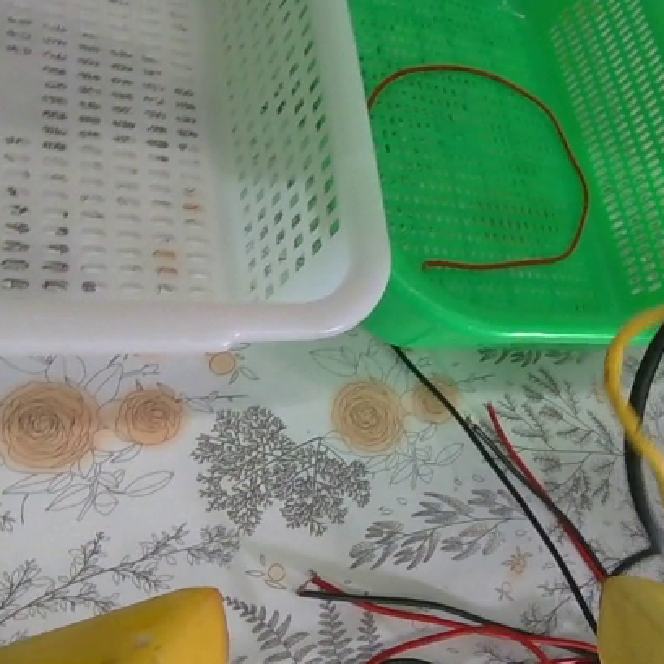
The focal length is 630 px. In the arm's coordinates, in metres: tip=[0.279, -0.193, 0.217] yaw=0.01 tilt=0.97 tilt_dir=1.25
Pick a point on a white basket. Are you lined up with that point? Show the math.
White basket: at (120, 171)
Spot straight below the gripper: (205, 658)
Error right in the image ≈ -0.071 m
Error up in the image ≈ 0.225 m
Image right, in the arm's axes = (cos(yaw), sin(yaw)) = (cos(0.01), sin(0.01)) = (1.000, 0.010)
Image up, in the arm's axes = (-sin(yaw), cos(yaw)) = (-0.010, 1.000)
Move = error right × image right + error up × image up = -0.071 × (1.000, 0.010) + 0.225 × (-0.010, 1.000) = (-0.073, 0.224) m
Target = tip + move = (0.279, -0.193) + (-0.073, 0.224) = (0.206, 0.031) m
Distance to move = √((-0.073)² + 0.224²) = 0.236 m
Lined up (within 0.02 m)? 0.236 ≥ 0.02, so no
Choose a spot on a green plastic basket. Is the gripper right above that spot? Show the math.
Green plastic basket: at (481, 185)
Spot straight below the gripper: (205, 658)
Error right in the image ≈ 0.142 m
Error up in the image ≈ 0.289 m
Image right, in the arm's axes = (cos(yaw), sin(yaw)) = (cos(0.01), sin(0.01)) = (1.000, 0.010)
Image up, in the arm's axes = (-sin(yaw), cos(yaw)) = (-0.010, 1.000)
Move = error right × image right + error up × image up = 0.142 × (1.000, 0.010) + 0.289 × (-0.010, 1.000) = (0.139, 0.290) m
Target = tip + move = (0.279, -0.193) + (0.139, 0.290) = (0.418, 0.097) m
Distance to move = √(0.139² + 0.290²) = 0.322 m
Lined up (within 0.02 m)? 0.322 ≥ 0.02, so no
